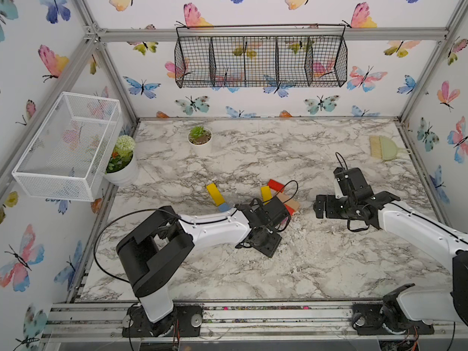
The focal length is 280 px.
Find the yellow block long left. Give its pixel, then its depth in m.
(219, 200), 0.983 m
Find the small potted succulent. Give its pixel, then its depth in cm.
(200, 137), 105.8 cm
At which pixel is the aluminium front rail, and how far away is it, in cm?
(329, 318), 76.3 cm
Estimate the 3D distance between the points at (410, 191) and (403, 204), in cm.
47.3
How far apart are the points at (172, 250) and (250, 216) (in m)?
0.242
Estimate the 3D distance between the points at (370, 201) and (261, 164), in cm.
50.5
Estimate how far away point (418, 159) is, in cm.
116.0
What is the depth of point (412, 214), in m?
0.562
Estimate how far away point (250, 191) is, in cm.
100.9
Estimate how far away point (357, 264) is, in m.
0.853
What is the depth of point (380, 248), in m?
0.883
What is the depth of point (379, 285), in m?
0.816
